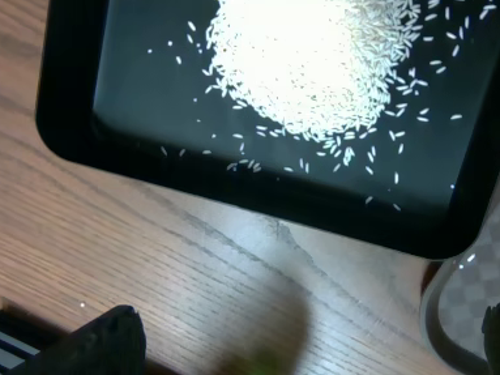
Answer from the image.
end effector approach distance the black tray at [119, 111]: 20.6 centimeters
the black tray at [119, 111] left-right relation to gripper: left
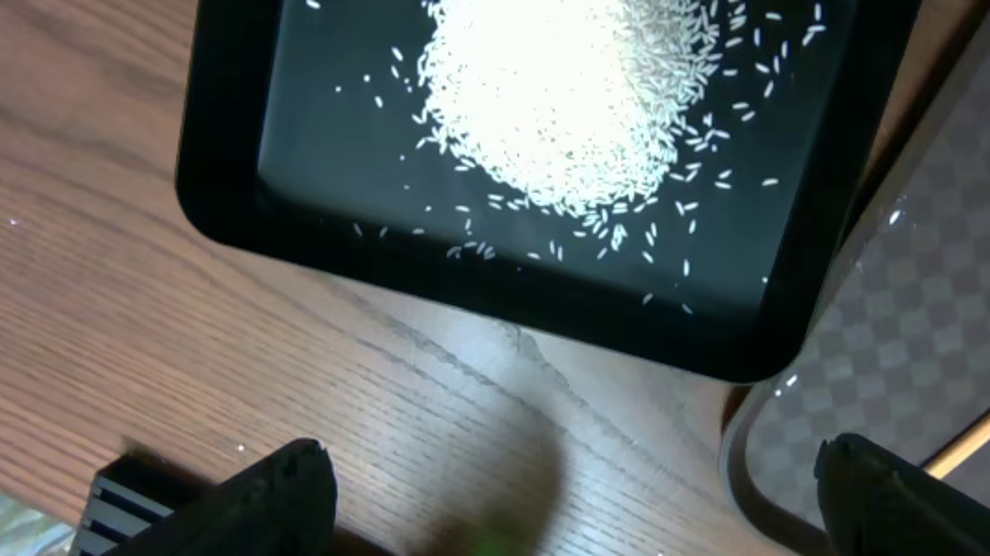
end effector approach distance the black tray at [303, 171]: 20.5 centimeters
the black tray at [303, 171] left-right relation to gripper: left
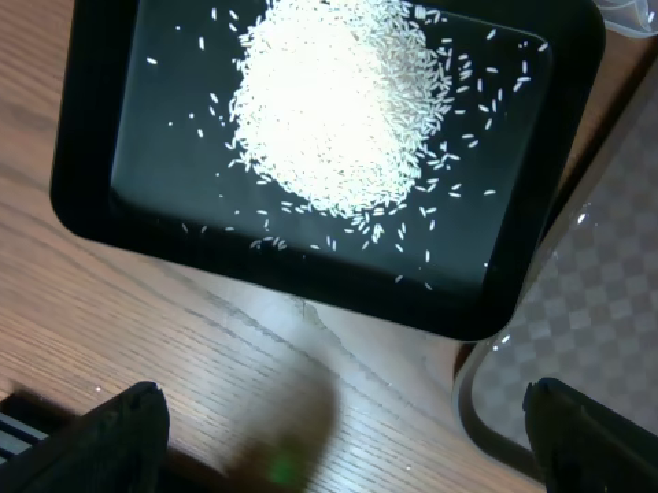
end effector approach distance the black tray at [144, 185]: 20.4 centimeters
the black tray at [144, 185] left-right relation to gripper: left
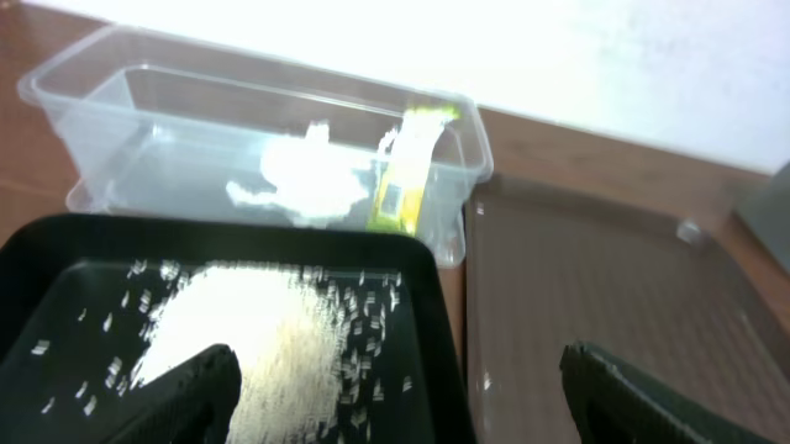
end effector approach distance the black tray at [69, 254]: 16.6 centimeters
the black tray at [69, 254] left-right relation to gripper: left
